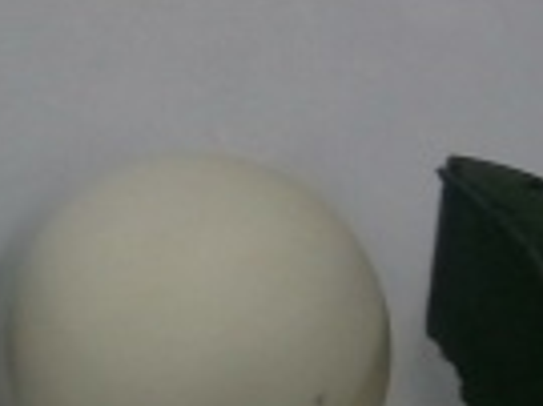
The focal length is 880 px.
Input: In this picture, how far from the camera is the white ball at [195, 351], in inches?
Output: 3.1
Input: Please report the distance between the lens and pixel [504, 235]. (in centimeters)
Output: 8.7
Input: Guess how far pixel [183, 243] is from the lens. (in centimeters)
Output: 8.2
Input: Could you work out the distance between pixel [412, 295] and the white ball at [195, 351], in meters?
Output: 0.058
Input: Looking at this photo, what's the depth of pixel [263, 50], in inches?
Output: 5.9
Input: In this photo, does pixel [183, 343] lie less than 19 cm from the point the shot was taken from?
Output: yep
